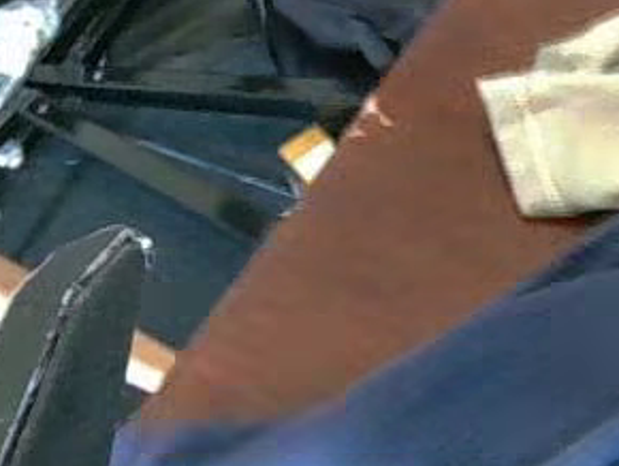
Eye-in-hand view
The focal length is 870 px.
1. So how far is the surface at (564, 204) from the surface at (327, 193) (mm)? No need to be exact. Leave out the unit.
85
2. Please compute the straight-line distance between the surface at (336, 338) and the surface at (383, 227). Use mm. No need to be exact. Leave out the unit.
42
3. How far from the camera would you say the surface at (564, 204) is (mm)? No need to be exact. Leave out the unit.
262
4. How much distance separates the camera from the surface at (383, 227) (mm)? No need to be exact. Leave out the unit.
290
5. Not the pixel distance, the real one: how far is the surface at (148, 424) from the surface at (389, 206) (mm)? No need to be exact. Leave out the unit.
104
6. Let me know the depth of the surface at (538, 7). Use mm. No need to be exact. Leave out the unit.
322
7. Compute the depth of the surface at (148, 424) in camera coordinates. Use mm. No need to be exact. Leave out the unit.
280
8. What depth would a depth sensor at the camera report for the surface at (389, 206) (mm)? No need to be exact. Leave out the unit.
294
